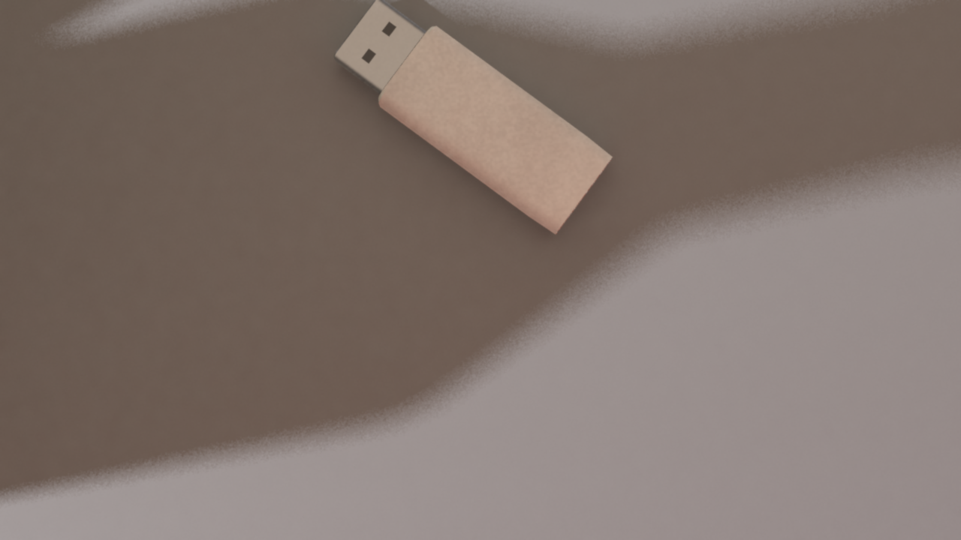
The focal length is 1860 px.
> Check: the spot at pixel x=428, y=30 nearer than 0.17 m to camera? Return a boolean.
False
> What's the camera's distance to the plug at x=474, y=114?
0.343 m.
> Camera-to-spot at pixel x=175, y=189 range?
0.352 m.
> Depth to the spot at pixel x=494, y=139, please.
0.343 m.
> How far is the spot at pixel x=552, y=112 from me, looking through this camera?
0.344 m.
